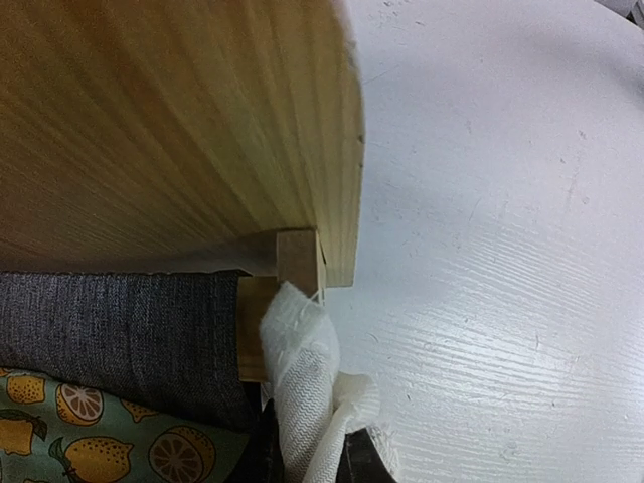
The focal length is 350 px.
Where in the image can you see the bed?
[181,130]

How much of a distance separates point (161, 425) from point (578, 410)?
8.40 inches

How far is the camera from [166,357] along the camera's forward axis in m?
0.095

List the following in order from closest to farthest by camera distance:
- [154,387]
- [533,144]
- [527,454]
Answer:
[154,387], [527,454], [533,144]

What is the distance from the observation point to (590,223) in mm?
169

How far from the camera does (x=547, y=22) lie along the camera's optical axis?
0.714 ft

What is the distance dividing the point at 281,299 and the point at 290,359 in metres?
0.014

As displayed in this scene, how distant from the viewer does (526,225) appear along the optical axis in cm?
17.4

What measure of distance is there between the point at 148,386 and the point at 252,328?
0.143ft

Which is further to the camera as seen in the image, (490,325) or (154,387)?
(490,325)

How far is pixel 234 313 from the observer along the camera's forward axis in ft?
0.314

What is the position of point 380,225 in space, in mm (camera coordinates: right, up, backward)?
(36, 5, -182)

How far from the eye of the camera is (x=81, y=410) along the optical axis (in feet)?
0.320

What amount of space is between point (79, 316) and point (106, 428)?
0.043 metres

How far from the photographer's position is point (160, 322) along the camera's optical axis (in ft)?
0.319

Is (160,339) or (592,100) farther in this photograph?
(592,100)

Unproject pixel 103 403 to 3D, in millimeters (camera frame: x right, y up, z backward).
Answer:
(-76, -61, -98)

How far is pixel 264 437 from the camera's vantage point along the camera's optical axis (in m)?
0.062
